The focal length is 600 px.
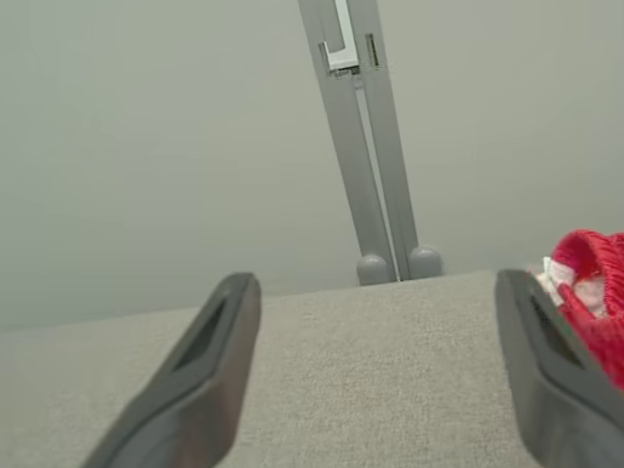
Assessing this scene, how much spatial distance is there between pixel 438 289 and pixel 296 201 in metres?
0.322

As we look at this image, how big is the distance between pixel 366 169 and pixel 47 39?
38.1 cm

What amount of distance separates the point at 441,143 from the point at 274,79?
19.7 cm

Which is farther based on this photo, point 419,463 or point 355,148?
point 355,148

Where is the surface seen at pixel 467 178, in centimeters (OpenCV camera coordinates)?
(17.8, -6.2, 67.7)

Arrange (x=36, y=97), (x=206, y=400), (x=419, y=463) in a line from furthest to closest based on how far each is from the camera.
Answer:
(x=36, y=97) > (x=419, y=463) > (x=206, y=400)

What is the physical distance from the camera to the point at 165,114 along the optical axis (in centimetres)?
70.3

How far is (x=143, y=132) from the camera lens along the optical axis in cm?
71.8

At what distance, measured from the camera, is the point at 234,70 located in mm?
665

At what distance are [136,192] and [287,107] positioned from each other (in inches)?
8.87

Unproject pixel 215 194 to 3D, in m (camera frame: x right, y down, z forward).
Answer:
(-0.116, -0.047, 0.742)

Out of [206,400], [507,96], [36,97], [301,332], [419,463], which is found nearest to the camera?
[206,400]

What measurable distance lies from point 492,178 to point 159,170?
0.394 meters

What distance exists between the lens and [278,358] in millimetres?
384

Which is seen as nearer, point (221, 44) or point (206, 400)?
point (206, 400)

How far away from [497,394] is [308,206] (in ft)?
1.478

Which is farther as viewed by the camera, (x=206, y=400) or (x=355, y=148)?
(x=355, y=148)

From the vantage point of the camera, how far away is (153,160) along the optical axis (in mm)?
733

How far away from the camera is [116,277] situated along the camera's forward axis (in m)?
0.825

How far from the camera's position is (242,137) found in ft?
2.298

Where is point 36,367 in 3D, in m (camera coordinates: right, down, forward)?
(-0.200, 0.098, 0.451)

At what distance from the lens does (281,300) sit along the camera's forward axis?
0.487m

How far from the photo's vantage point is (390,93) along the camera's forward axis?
2.124ft
